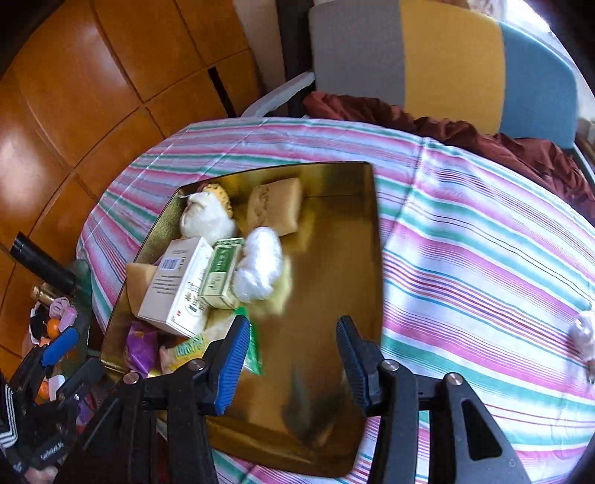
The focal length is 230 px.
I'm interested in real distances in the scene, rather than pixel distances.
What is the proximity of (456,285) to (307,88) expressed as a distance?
93.4 centimetres

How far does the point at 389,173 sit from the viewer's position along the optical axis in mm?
273

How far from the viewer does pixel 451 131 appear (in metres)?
0.284

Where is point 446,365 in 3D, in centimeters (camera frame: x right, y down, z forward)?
(12.9, 8.8, 14.5)

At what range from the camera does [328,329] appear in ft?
0.636

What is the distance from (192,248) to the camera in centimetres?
21.4

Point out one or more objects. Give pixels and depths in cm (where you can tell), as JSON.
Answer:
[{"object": "white wad", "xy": [260, 268], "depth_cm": 20.1}, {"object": "worktop", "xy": [483, 230], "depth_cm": 19.8}, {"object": "green carton", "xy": [219, 276], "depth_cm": 21.1}, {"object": "white box", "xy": [175, 283], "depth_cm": 19.3}, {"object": "gold tin", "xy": [375, 237]}]

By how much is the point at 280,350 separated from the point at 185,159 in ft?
1.638

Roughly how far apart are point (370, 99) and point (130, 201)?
63.1 cm

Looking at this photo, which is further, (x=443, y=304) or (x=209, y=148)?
(x=209, y=148)

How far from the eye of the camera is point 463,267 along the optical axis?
0.183 meters

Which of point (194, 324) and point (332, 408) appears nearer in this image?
point (332, 408)

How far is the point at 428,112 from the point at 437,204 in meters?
0.666

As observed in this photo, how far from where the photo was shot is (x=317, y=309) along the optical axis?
206 millimetres

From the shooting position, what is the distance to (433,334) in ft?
0.538

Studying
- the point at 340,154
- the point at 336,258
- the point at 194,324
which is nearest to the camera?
the point at 194,324

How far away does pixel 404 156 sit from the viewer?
0.285 metres

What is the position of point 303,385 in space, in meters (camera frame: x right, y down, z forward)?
(0.009, 0.105, 0.172)
